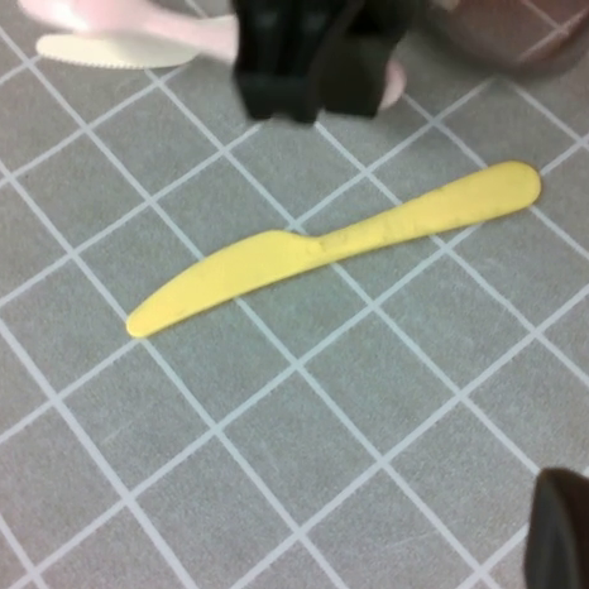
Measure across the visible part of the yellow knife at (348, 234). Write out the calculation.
Actual size: about 17.3 cm
Endpoints: (139, 306), (536, 171)
Apparent size = sqrt((536 - 139)^2 + (306 - 171)^2) = 419 px
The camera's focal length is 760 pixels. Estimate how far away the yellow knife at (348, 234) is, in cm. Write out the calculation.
Distance from the camera = focal length * actual size / apparent size = 760 * 17.3 / 419 = 31.4 cm
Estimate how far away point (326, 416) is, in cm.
28.9
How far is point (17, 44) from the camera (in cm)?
36.6
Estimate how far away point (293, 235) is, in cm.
31.5
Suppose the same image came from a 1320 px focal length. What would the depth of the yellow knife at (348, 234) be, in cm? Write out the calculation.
Distance from the camera = focal length * actual size / apparent size = 1320 * 17.3 / 419 = 54.5 cm
